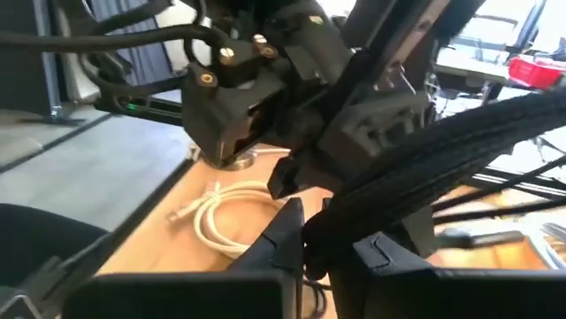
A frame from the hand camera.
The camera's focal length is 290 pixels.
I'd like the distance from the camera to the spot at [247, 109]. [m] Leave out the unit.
0.130
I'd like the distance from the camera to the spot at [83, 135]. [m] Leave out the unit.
2.160
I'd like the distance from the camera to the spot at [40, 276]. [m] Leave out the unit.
0.244
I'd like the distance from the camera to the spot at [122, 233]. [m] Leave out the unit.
0.341
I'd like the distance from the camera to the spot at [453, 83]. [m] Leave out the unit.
0.849
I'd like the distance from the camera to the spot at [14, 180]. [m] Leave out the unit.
1.635
